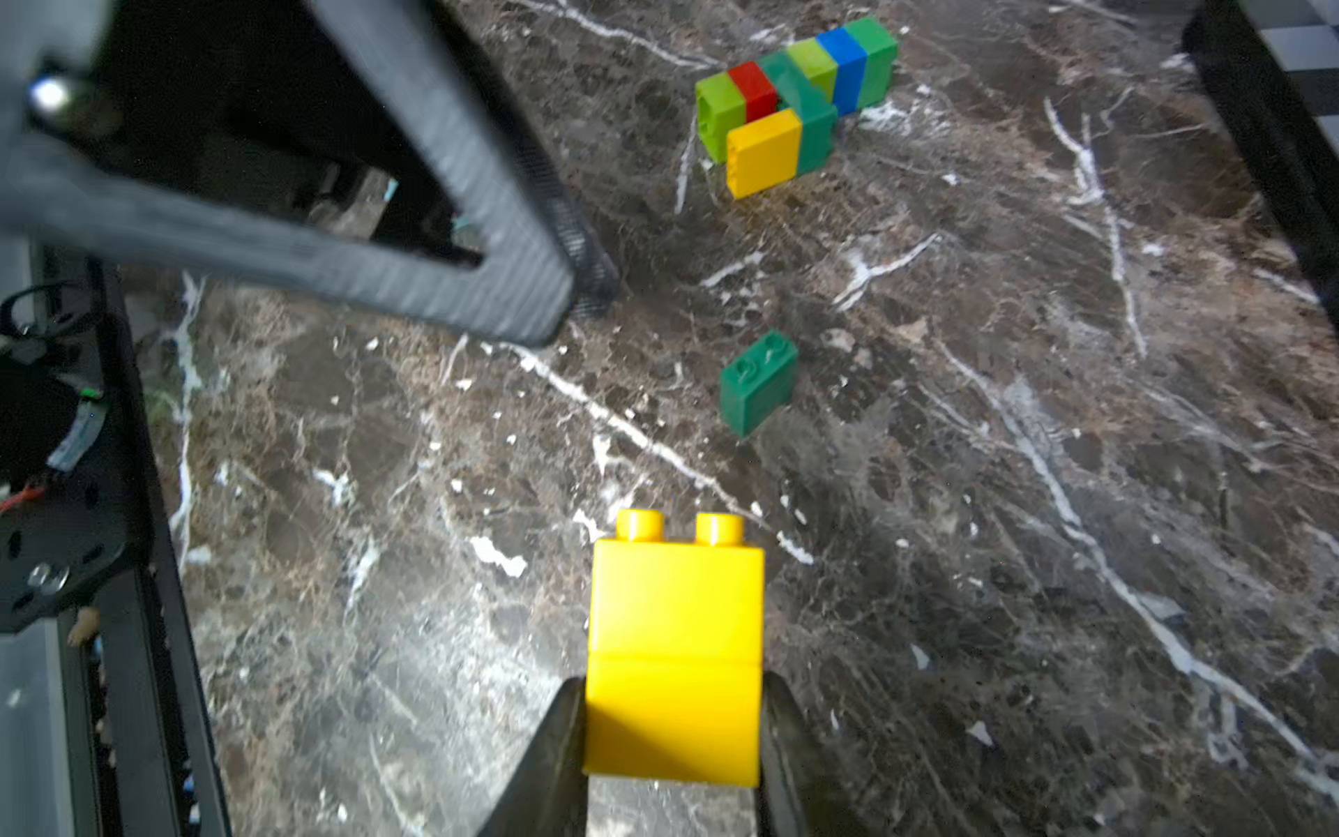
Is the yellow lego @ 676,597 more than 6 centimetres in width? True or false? False
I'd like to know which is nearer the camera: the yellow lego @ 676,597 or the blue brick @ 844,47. The yellow lego
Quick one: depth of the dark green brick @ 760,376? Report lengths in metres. 0.194 metres
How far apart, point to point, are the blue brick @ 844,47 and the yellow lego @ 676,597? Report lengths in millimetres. 325 millimetres
